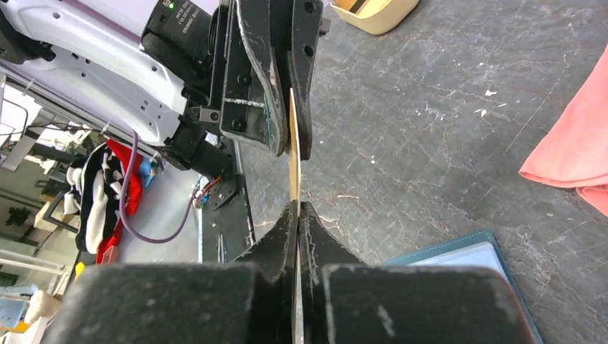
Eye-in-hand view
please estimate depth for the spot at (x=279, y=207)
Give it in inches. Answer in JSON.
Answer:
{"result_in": 18.2}
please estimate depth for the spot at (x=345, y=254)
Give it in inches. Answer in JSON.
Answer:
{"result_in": 3.3}
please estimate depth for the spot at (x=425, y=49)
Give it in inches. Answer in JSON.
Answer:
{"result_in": 16.4}
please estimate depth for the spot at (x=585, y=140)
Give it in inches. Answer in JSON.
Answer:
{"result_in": 9.4}
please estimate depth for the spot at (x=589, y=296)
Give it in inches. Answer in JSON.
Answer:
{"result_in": 8.0}
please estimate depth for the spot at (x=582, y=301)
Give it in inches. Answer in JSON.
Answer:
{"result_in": 8.0}
